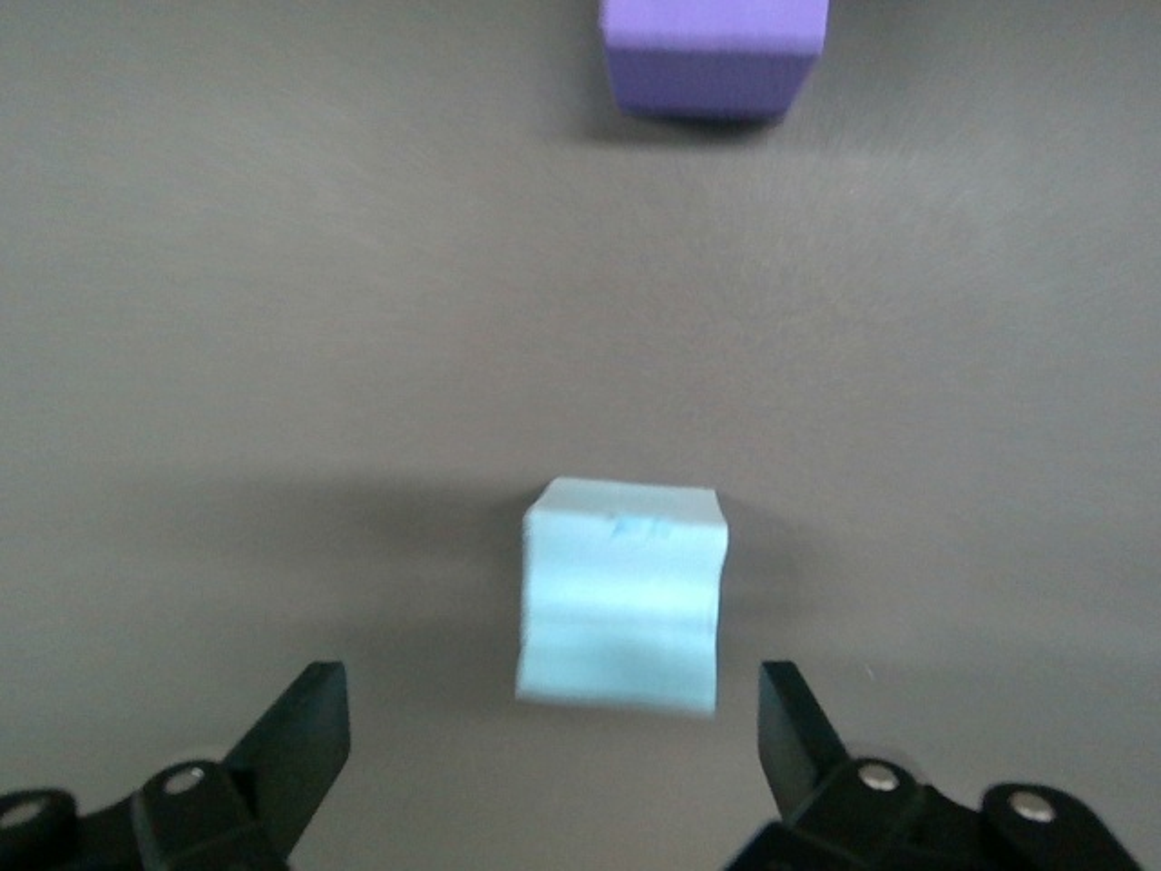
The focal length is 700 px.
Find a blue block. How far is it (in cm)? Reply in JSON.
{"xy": [623, 594], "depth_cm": 19.8}
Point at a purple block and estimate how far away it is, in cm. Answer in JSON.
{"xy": [710, 53], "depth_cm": 20.8}
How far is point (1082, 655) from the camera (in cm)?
25.9
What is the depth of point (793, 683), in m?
0.136
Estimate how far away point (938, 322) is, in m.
0.250
